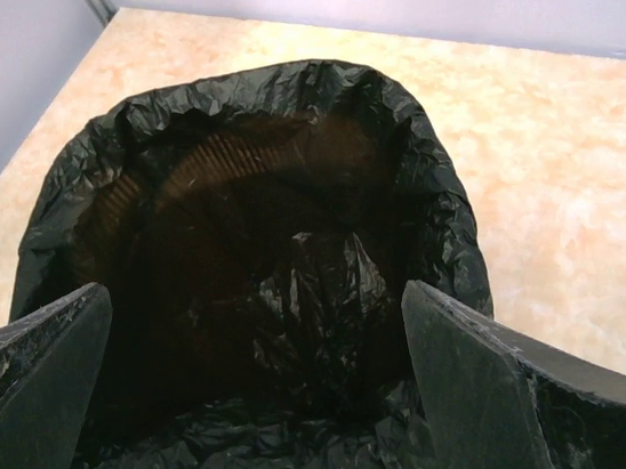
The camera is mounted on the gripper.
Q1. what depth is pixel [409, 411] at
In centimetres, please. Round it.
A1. 21 cm

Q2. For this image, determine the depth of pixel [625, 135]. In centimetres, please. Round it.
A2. 59 cm

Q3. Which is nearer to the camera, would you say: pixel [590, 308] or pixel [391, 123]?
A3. pixel [391, 123]

